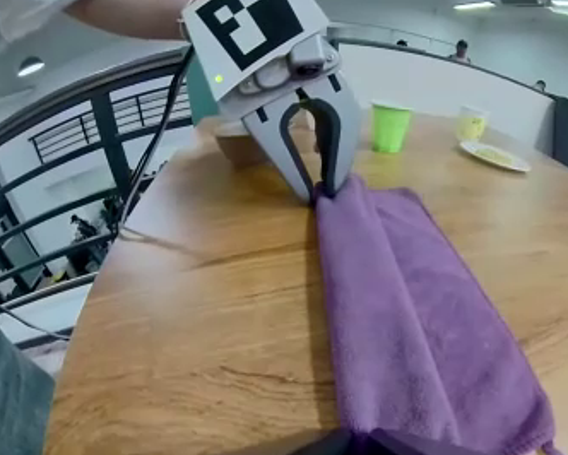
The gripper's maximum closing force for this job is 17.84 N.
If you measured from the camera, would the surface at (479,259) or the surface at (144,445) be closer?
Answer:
surface at (144,445)
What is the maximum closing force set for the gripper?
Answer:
The maximum closing force is 17.84 N.
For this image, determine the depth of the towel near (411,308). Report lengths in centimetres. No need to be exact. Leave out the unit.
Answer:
14
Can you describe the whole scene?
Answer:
A gripper with a black and white marker on it is holding a folded purple cloth on a wooden table. A brown bowl, a green cup, a pale yellowish cup and a white plate are further back on the table. Behind it are a white partition, dark-framed windows or railings, and a few people in the distance.
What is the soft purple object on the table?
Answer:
It is a purple cloth that looks like a towel.
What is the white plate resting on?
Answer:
The white plate is resting on the wooden table.
